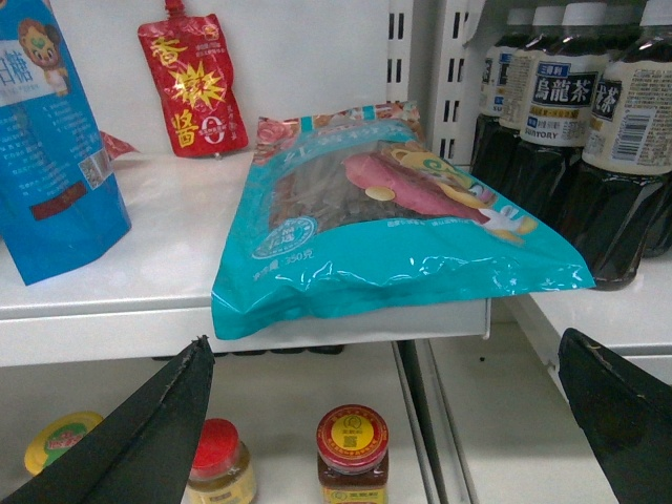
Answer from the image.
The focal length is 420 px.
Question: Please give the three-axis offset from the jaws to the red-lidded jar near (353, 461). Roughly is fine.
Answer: Left by 0.00m, down by 0.27m, forward by 0.16m

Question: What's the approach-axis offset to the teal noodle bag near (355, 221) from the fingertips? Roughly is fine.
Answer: 0.16m

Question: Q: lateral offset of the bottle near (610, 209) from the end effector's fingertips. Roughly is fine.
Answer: Right by 0.19m

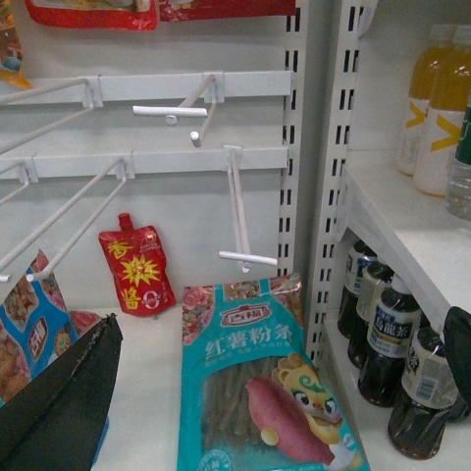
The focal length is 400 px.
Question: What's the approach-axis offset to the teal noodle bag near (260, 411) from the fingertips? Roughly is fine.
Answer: 0.21m

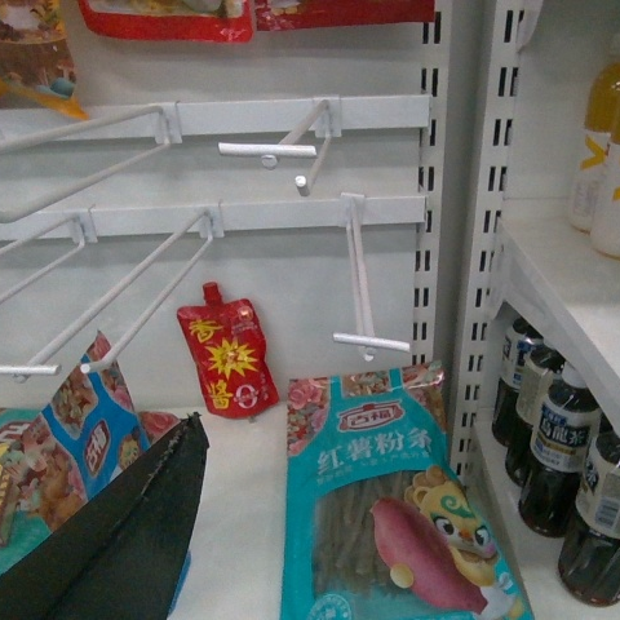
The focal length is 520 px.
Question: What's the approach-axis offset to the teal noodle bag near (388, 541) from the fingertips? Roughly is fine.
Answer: 0.21m

